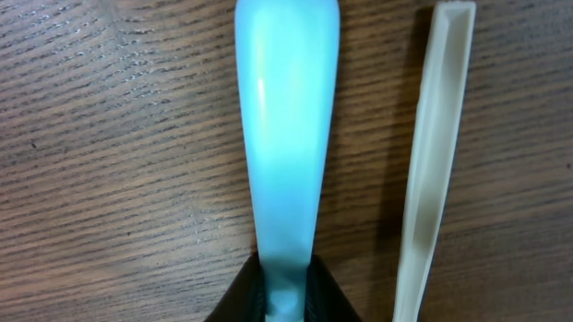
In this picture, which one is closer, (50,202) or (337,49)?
(337,49)

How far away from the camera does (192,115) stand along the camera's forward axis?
0.255ft

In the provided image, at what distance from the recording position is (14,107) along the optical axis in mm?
77

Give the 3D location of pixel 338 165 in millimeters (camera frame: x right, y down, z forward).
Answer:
(14, 1, 83)

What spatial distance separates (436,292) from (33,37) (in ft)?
0.457

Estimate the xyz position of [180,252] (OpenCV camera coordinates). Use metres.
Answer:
(-0.034, 0.029, 0.096)

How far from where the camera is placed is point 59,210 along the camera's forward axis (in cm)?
8.9

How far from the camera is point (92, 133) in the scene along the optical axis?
0.080 metres

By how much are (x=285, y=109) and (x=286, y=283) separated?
51mm

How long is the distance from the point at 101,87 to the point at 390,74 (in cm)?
7.2

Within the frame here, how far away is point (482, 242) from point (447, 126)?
0.045 meters

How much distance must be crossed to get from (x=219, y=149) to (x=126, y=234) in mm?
43

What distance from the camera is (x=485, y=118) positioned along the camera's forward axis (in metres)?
0.078

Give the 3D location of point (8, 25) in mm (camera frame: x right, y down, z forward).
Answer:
(-64, -31, 69)

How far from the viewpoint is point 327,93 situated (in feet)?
0.227

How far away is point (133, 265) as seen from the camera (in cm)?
9.8

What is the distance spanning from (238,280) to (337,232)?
0.112 ft

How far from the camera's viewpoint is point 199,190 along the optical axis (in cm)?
8.7

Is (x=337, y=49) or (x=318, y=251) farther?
(x=318, y=251)

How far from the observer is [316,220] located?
9.1 centimetres

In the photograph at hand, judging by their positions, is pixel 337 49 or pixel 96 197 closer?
pixel 337 49
